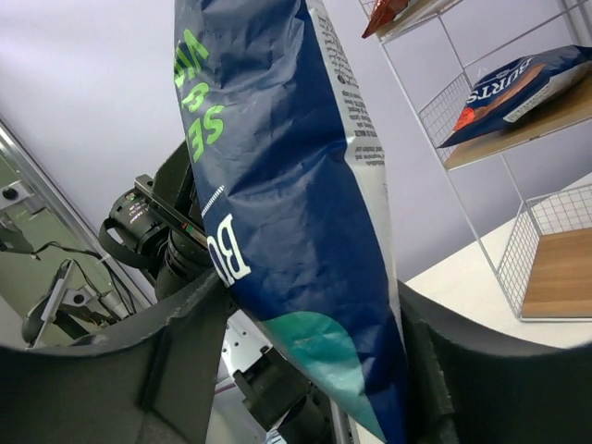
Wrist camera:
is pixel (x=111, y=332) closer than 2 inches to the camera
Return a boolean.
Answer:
false
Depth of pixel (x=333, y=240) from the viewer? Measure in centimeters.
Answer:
Depth: 9.4 centimeters.
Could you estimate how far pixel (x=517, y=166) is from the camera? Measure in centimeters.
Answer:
Around 73.9 centimeters.
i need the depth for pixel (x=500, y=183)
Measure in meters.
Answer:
Its depth is about 0.744 meters.
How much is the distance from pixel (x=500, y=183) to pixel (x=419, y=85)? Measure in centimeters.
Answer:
26.6 centimeters
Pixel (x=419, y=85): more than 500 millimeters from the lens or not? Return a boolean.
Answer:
true
